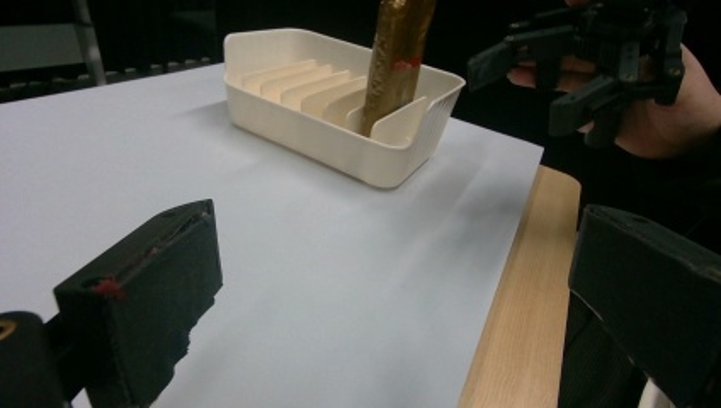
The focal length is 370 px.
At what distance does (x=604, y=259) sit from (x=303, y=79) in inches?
15.06

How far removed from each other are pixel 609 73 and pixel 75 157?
0.418 metres

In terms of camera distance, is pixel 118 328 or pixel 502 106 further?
pixel 502 106

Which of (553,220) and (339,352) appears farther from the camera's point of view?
(553,220)

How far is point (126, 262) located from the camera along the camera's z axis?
6.4 centimetres

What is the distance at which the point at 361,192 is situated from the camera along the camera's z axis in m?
0.347

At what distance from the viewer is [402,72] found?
0.342 meters

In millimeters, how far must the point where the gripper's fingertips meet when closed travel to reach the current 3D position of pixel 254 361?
131

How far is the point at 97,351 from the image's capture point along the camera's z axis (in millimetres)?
60

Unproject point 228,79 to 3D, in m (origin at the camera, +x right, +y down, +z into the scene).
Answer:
(-0.142, -0.135, 0.397)

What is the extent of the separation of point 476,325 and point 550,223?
0.664 feet

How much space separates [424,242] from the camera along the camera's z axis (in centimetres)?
30.3

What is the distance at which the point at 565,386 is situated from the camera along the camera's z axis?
239 millimetres

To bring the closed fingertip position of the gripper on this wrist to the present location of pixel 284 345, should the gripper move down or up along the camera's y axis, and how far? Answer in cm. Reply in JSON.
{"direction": "down", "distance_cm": 7.2}

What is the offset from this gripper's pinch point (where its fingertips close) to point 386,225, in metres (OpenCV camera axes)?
(0.013, 0.010, 0.200)

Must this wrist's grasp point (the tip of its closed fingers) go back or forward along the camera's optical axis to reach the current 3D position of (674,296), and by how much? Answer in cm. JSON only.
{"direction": "back", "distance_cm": 5.0}

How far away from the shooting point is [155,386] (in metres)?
0.070

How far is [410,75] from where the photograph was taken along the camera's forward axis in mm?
354

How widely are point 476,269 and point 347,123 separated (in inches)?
6.69

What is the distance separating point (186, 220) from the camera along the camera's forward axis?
0.080 metres

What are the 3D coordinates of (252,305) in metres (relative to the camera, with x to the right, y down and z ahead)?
(-0.066, 0.062, 0.225)

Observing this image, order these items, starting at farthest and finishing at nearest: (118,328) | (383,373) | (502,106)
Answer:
(502,106)
(383,373)
(118,328)

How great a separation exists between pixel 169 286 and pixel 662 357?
0.093m

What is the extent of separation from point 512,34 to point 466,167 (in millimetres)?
164

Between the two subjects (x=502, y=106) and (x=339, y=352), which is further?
(x=502, y=106)

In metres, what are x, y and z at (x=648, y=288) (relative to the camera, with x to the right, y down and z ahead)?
(0.054, 0.016, 0.068)

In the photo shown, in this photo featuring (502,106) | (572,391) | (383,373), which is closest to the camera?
(383,373)
